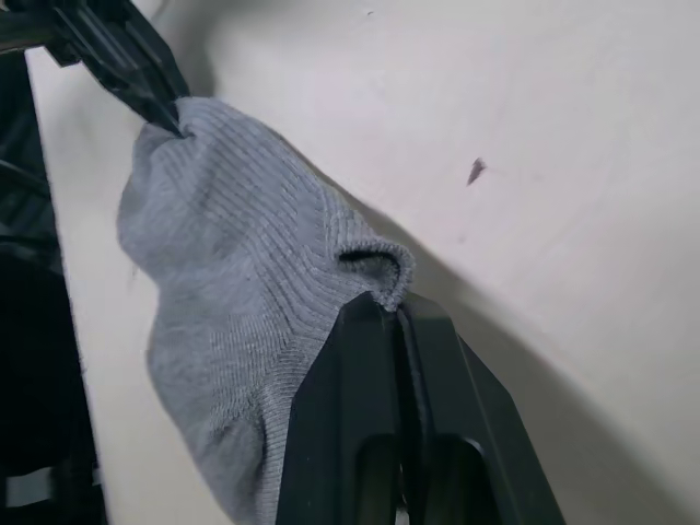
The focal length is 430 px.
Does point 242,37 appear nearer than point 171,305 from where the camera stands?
No

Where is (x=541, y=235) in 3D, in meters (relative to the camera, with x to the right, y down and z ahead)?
(0.044, -0.006, 0.097)

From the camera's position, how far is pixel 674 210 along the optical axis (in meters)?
0.082

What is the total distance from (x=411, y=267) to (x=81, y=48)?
0.602 feet

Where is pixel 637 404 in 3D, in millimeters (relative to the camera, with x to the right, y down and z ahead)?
(54, 27, 79)

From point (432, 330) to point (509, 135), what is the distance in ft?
0.203

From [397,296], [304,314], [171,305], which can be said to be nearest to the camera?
[397,296]

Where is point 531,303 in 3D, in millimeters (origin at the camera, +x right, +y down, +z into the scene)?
(40, 9, 93)

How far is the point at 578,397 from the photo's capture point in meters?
0.084

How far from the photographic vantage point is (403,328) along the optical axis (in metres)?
0.077

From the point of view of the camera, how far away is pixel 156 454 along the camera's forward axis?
0.147m

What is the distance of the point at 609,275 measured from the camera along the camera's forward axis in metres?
0.087

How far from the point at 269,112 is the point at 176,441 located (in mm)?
126

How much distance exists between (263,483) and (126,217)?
0.135 m

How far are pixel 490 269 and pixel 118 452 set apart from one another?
0.153m

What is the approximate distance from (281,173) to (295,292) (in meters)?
0.044

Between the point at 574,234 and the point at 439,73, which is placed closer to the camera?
the point at 574,234

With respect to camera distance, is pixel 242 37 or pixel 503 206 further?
pixel 242 37

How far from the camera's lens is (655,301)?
0.081m

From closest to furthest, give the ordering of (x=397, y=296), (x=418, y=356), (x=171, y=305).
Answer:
(x=418, y=356) < (x=397, y=296) < (x=171, y=305)

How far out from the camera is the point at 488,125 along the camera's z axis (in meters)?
0.113

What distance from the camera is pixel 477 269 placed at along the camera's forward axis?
0.336 ft

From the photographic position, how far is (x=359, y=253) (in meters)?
0.108
